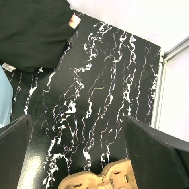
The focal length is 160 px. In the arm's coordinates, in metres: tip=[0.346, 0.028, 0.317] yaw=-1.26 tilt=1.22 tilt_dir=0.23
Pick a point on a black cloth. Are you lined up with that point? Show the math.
Black cloth: at (24, 32)
Where the gripper would land, going straight down: (54, 141)
Error right in the image: about -0.101 m
Error up in the image: about 0.294 m
Image right, in the arm's axes = (cos(yaw), sin(yaw)) = (cos(-1.26), sin(-1.26)) = (0.306, -0.952)
Image up, in the arm's axes = (-sin(yaw), cos(yaw)) = (0.952, 0.306)
Move = error right * image right + error up * image up = -0.101 * (0.306, -0.952) + 0.294 * (0.952, 0.306) = (0.249, 0.186) m
Target = tip + move = (0.346, 0.028) + (0.249, 0.186) = (0.595, 0.214) m
Length of the move = sqrt(0.249^2 + 0.186^2) = 0.311 m
Lined up (within 0.02 m)? 0.311 >= 0.02, so no
